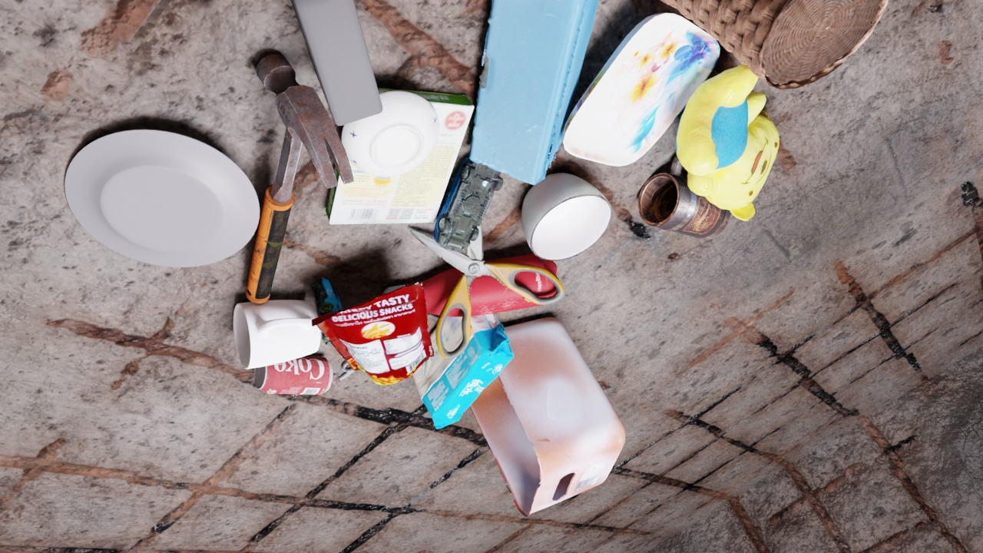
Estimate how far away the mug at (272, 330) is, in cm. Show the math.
Opposite edges: (233, 334), (321, 334)
Actual size ≈ 10.8 cm
Size in the image = 321 − 233 = 88 px
Focal length ≈ 700 px
Depth = focal length × actual size / size in the image = 700 × 10.8 / 88 = 85.9 cm
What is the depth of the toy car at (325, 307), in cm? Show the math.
Opposite edges: (315, 280), (328, 342)
Actual size ≈ 8.3 cm
Size in the image = √((328 − 315)² + (342 − 280)²) = 63 px
Depth = focal length × actual size / size in the image = 700 × 8.3 / 63 = 92.2 cm
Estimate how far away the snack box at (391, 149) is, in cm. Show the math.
Opposite edges: (329, 222), (466, 96)
Actual size ≈ 20.6 cm
Size in the image = √((466 − 329)² + (222 − 96)²) = 186 px
Depth = focal length × actual size / size in the image = 700 × 20.6 / 186 = 77.5 cm
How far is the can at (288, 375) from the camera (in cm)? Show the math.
Opposite edges: (254, 375), (332, 375)
Actual size ≈ 10.9 cm
Size in the image = 332 − 254 = 78 px
Depth = focal length × actual size / size in the image = 700 × 10.9 / 78 = 97.8 cm
